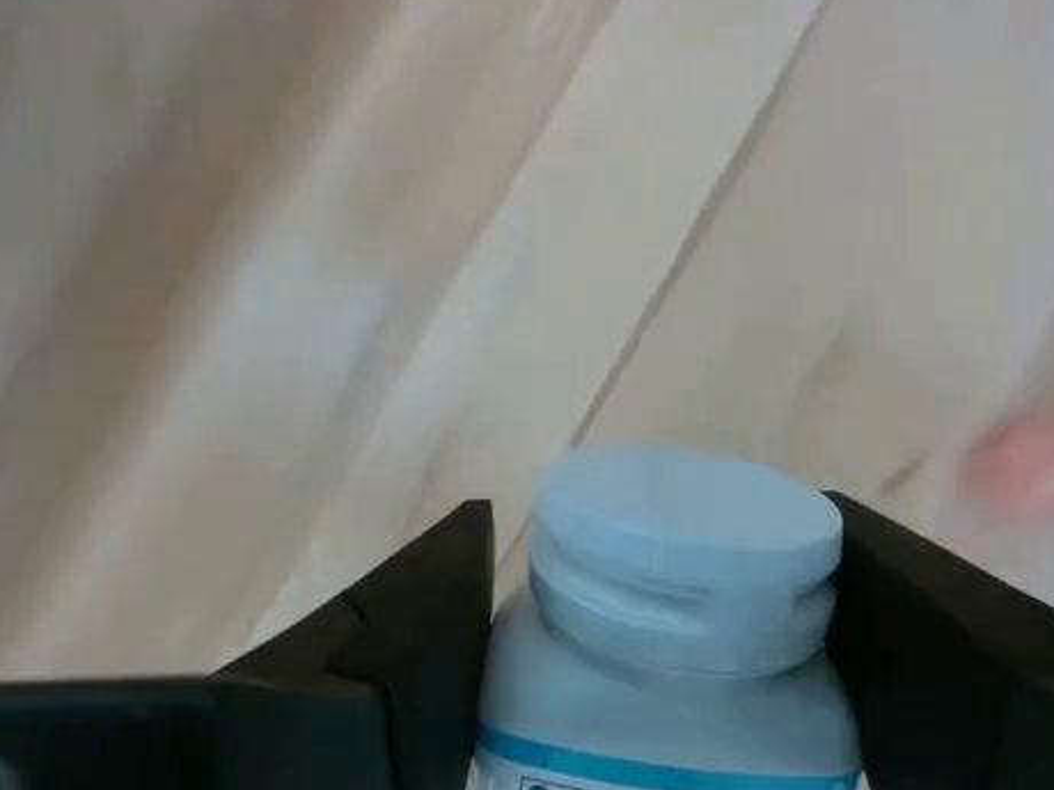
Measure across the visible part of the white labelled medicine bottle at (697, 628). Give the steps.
Actual size ≈ 3.9 cm
Edge pixels: (493, 628), (826, 628)
Apparent size = 826 - 493 = 333 px
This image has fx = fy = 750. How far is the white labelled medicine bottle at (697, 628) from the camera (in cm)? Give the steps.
Distance = focal length · actual size / apparent size = 750 · 3.9 / 333 = 8.8 cm
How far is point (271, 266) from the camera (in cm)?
18.0
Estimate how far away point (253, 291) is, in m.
0.180
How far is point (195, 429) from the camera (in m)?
0.179
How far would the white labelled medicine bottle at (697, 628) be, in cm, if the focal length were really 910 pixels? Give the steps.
Distance = focal length · actual size / apparent size = 910 · 3.9 / 333 = 10.7 cm
